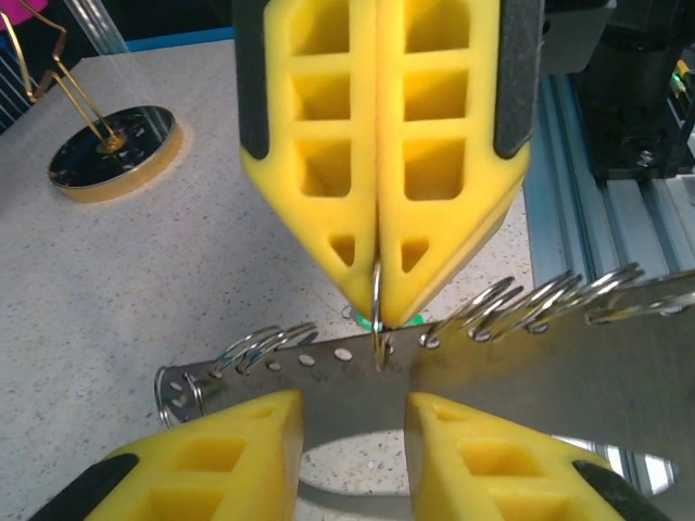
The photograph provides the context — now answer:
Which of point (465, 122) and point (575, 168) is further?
point (575, 168)

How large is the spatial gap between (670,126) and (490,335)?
1.196 feet

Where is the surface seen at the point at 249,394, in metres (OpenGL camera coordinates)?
(-0.027, -0.037, -0.115)

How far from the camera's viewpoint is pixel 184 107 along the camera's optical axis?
555mm

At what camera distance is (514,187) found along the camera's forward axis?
0.232 ft

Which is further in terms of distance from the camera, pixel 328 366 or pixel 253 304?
pixel 253 304

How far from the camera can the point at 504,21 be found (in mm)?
65

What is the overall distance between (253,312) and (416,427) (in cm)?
26.3

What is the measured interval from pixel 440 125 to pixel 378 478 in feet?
0.730

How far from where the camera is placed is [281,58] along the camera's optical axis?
0.238 ft

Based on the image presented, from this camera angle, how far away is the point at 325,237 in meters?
0.076

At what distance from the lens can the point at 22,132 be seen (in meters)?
0.603

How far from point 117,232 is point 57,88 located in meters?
0.440

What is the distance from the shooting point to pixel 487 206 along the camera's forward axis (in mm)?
70

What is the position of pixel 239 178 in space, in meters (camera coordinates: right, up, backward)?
(-0.111, 0.084, -0.435)

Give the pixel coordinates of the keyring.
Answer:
(377, 297)

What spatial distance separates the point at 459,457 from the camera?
65mm

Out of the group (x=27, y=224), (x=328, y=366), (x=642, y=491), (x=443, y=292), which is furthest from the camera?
(x=27, y=224)
